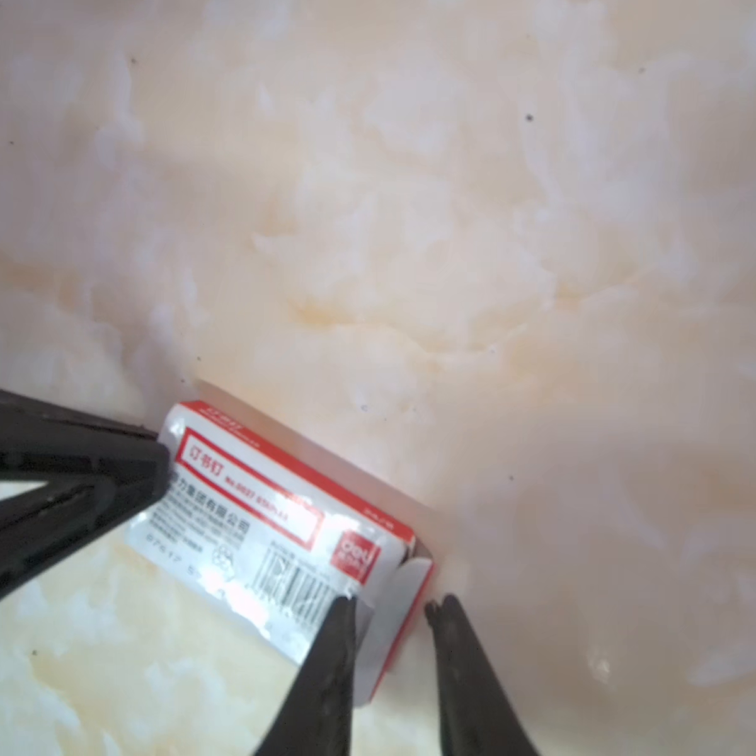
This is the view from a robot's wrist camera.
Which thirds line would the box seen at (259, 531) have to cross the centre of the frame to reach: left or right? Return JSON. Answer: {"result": "right"}
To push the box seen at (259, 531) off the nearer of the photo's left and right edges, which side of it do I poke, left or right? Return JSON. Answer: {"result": "right"}
